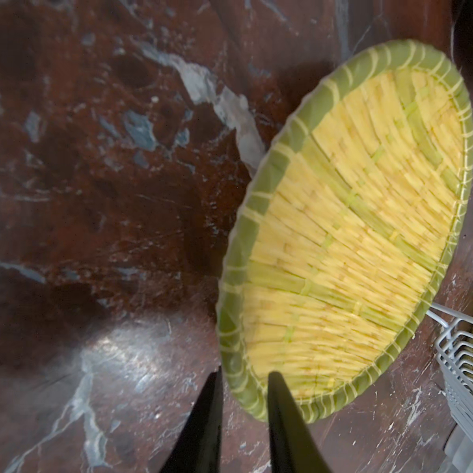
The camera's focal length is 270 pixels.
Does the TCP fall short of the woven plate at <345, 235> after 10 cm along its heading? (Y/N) N.
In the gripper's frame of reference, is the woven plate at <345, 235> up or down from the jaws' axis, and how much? 2.7 cm up.
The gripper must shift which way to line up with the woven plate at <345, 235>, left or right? right
